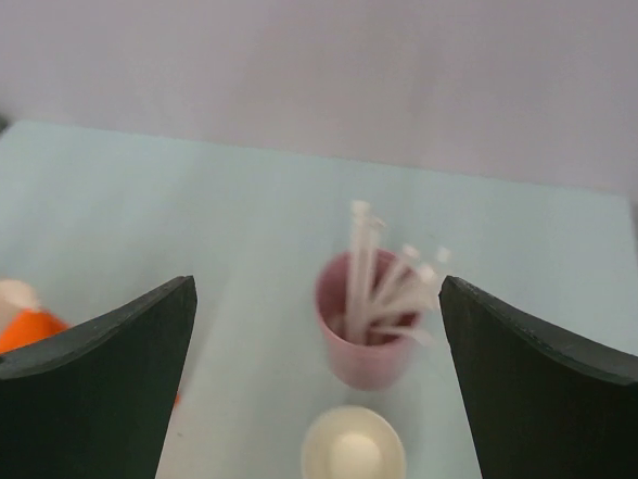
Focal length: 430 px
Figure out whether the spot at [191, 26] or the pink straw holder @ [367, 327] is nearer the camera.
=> the pink straw holder @ [367, 327]
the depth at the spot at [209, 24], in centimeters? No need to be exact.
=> 55 cm
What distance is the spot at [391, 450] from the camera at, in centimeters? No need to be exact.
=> 36 cm
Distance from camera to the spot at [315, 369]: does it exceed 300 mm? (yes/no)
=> yes
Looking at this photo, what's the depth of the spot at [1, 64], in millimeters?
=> 720 mm
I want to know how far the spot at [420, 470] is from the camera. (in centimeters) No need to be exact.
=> 45 cm
